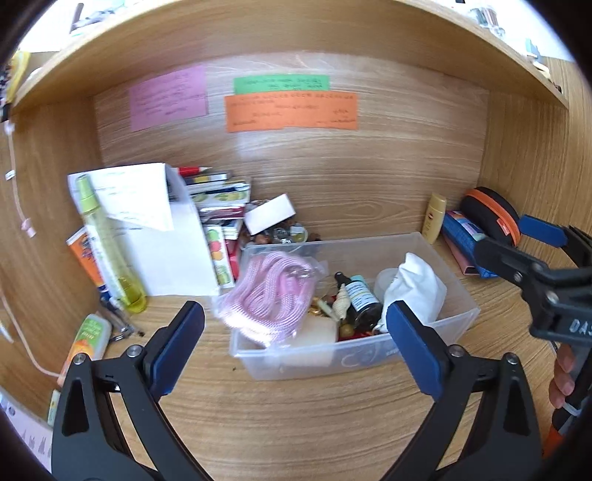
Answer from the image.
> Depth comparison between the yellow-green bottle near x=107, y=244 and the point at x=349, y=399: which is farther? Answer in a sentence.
The yellow-green bottle near x=107, y=244 sits farther back.
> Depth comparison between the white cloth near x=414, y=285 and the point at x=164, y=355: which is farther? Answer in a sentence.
The white cloth near x=414, y=285 sits farther back.
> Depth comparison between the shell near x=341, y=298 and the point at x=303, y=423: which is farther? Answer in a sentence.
The shell near x=341, y=298 sits farther back.
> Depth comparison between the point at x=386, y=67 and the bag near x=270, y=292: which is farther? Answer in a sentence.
The point at x=386, y=67 sits farther back.
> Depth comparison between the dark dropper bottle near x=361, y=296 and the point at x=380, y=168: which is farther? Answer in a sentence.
The point at x=380, y=168 sits farther back.
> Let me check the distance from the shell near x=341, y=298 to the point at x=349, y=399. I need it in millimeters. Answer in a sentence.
My estimate is 112 mm.
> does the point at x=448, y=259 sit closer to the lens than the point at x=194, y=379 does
No
